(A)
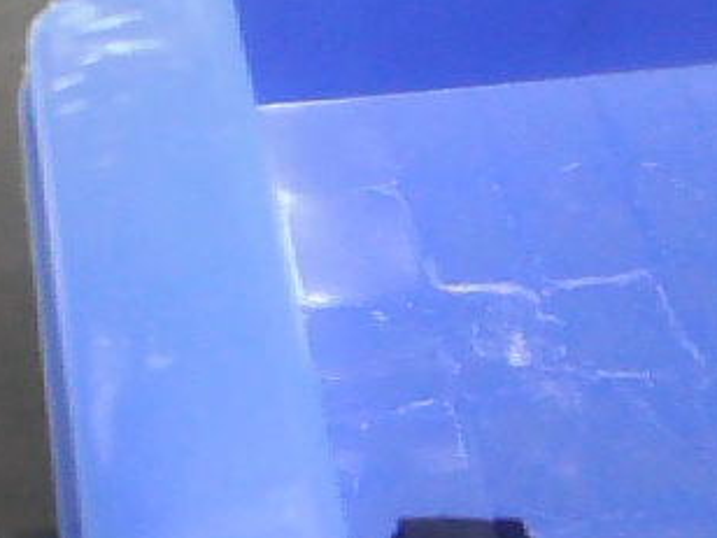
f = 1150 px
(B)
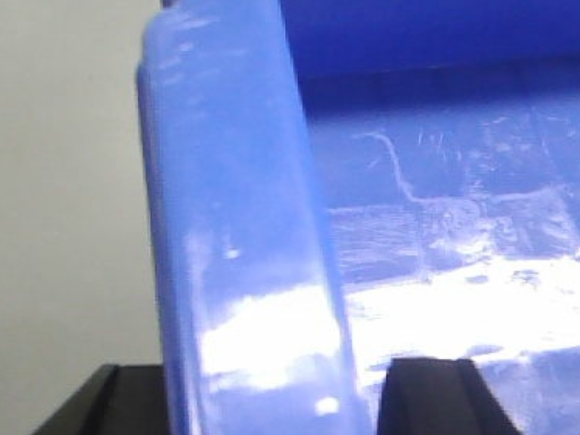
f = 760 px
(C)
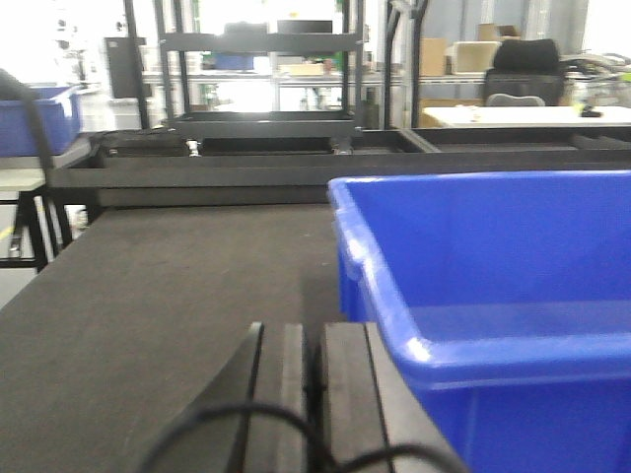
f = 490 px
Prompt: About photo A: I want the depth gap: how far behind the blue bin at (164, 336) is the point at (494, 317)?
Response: Roughly 20 centimeters.

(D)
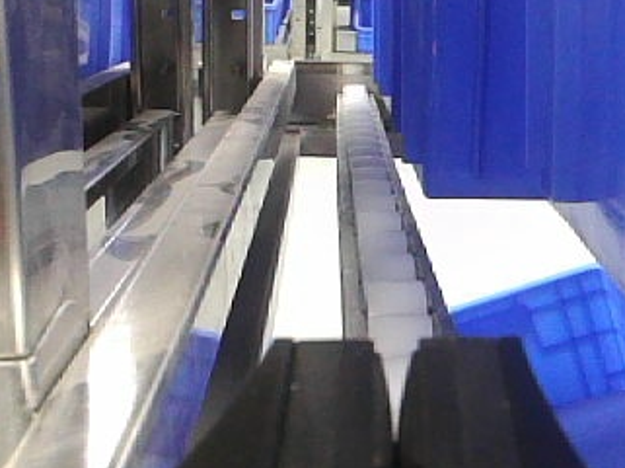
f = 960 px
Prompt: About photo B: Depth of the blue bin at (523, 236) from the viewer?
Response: It's about 27 centimeters away.

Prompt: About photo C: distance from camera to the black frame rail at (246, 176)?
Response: The depth is 98 centimeters.

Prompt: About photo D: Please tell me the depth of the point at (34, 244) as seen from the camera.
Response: Its depth is about 23 centimeters.

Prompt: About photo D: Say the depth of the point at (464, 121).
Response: Somewhere near 53 centimeters.

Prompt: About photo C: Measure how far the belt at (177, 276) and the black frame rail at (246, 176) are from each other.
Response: Straight line: 32 centimeters.

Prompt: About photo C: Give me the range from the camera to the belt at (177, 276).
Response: The camera is 72 centimeters from the belt at (177, 276).

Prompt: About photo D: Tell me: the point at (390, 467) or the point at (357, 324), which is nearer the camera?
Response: The point at (390, 467) is closest.

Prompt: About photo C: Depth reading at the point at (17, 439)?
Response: Looks like 43 centimeters.

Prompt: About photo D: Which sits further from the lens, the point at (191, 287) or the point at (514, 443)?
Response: The point at (191, 287) is farther.

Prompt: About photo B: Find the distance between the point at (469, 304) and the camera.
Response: Maybe 29 centimeters.

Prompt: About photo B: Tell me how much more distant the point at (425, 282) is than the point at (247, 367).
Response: Close to 20 centimeters.

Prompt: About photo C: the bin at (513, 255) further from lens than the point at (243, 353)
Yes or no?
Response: yes

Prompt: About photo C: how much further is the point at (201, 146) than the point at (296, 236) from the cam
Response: It's 77 centimeters farther away.

